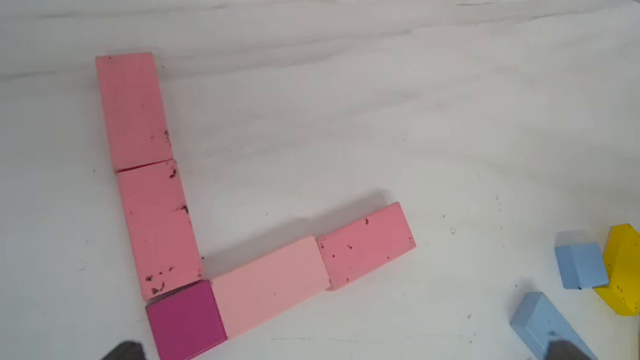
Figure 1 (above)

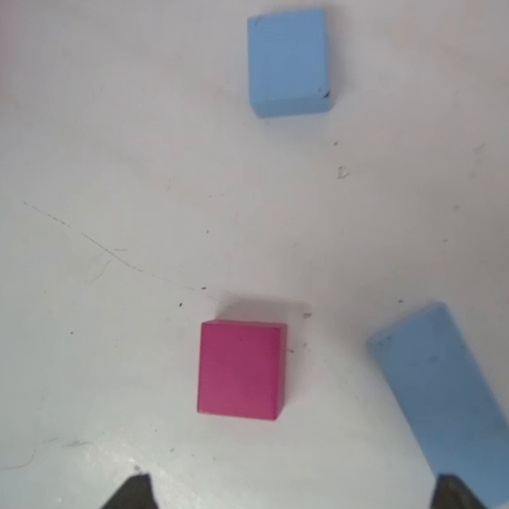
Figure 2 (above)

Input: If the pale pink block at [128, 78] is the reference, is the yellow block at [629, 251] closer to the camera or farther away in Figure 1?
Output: farther
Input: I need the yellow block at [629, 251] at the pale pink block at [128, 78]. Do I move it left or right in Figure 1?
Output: left
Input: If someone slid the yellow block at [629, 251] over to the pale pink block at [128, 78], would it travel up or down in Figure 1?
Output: up
